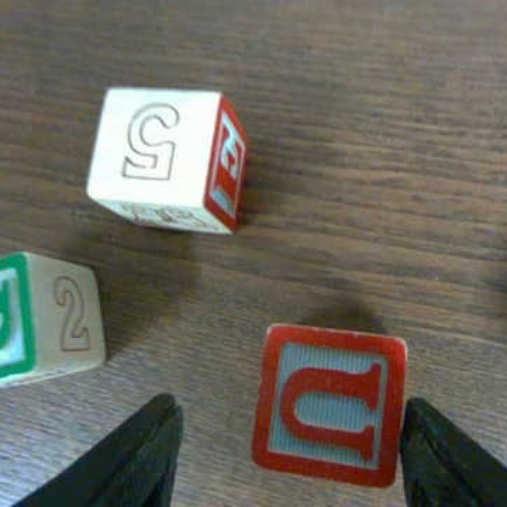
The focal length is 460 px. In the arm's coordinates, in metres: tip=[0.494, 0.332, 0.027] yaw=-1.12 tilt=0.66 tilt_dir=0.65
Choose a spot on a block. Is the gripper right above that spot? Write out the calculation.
Block: at (11, 307)
Going straight down, the gripper lands at: (286, 420)
Offset right in the image ~ -0.067 m
Offset up in the image ~ 0.024 m
Image right, in the arm's axes = (cos(yaw), sin(yaw)) = (cos(-1.12), sin(-1.12)) = (0.436, -0.900)
Image up, in the arm's axes = (-sin(yaw), cos(yaw)) = (0.900, 0.436)
Move = offset right * image right + offset up * image up = -0.067 * (0.436, -0.900) + 0.024 * (0.900, 0.436) = (-0.008, 0.071) m
Goal = tip + move = (0.494, 0.332) + (-0.008, 0.071) = (0.486, 0.403) m
Distance to move = sqrt((-0.008)**2 + 0.071**2) = 0.071 m
Lined up (within 0.02 m)? 0.071 >= 0.02, so no
